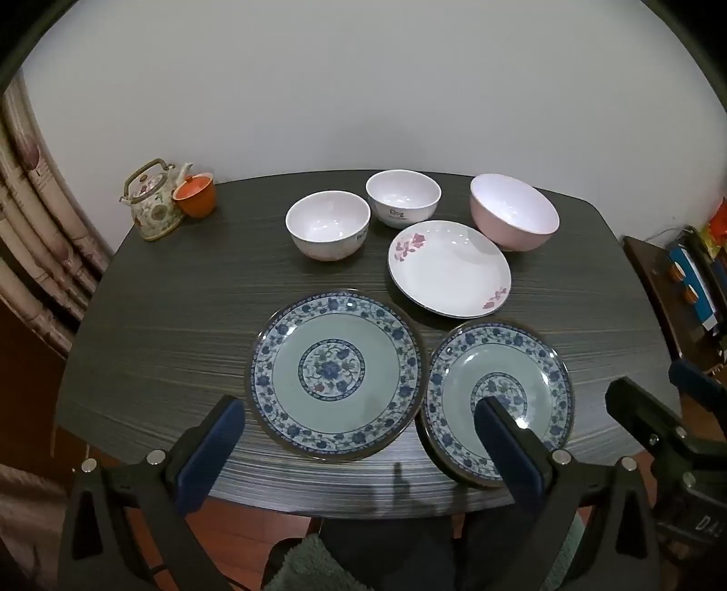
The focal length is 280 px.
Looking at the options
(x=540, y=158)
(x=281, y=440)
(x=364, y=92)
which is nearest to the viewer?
(x=281, y=440)

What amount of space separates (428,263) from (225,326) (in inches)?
11.38

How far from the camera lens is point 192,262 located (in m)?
0.406

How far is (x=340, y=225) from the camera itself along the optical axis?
0.406 m

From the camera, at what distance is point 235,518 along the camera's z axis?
0.748 metres

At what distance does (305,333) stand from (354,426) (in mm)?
122

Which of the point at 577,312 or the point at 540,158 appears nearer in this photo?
the point at 577,312

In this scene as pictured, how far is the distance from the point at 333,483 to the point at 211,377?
18.9cm

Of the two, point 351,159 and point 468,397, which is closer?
point 468,397

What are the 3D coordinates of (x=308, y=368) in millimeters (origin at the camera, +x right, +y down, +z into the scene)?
(-58, 62, 300)

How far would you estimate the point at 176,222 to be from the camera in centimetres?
45.6

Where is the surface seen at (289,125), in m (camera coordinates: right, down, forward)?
(-0.139, -0.362, 0.444)

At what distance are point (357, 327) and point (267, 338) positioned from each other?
0.105 m

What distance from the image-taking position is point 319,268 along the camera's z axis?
38.5 cm

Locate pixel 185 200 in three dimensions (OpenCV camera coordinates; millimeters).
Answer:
(-321, -204, 408)

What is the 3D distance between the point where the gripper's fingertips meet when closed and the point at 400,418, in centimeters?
14.4

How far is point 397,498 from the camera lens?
23.1 centimetres

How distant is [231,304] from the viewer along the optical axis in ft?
1.171

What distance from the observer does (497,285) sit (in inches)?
13.61

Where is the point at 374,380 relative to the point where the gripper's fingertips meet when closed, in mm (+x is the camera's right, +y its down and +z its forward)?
(14, 37, 158)

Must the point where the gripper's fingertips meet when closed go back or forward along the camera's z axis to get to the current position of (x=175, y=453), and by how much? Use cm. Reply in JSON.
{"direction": "back", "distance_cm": 6.7}

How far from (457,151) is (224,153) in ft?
1.612

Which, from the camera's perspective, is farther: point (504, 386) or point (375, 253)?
point (375, 253)

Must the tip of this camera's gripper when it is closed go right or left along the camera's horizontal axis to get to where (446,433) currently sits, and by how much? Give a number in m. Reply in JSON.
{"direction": "right", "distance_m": 0.086}

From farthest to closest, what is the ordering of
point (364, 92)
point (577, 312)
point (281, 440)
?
point (364, 92), point (577, 312), point (281, 440)

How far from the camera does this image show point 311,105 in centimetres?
41.2

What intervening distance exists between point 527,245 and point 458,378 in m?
0.219
